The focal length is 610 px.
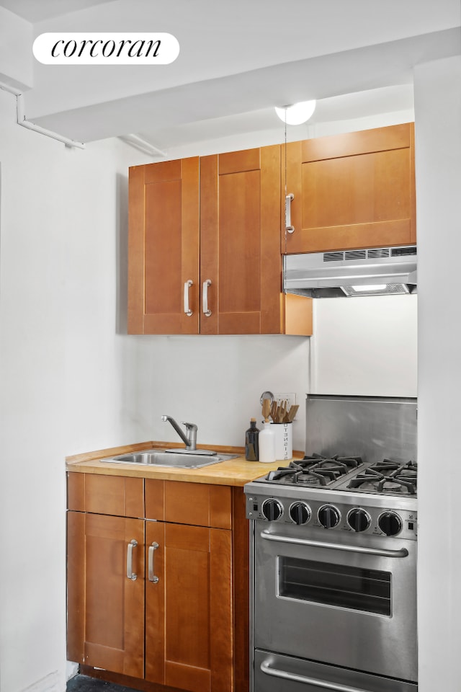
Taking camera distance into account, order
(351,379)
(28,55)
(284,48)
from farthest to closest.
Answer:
(351,379) > (28,55) > (284,48)

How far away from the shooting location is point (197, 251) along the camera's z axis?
290 centimetres

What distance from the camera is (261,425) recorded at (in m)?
3.12

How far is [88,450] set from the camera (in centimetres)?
303

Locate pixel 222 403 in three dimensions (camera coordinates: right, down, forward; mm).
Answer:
(-40, 302, 3229)

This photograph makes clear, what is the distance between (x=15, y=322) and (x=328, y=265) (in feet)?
4.26

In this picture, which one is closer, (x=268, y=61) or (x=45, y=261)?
(x=268, y=61)

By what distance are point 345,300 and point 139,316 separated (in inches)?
39.9

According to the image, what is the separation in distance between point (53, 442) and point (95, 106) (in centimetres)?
139

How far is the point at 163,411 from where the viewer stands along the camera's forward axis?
3412 millimetres

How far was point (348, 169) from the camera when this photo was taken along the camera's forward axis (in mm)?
2514

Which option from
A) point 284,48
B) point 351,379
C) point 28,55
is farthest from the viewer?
point 351,379

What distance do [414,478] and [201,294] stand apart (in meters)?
1.25

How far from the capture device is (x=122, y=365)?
131 inches

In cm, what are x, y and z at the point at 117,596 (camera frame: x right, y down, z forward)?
(-49, 109, 266)

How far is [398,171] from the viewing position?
7.95ft

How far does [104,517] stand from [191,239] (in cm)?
134

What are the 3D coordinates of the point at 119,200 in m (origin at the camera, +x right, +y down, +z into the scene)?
(-0.59, -0.78, 3.29)

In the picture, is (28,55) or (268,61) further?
(28,55)

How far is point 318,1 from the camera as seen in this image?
1.93 metres

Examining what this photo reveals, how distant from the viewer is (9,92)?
243 centimetres

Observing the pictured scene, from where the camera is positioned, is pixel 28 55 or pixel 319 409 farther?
pixel 319 409

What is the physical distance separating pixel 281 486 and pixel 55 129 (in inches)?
68.1
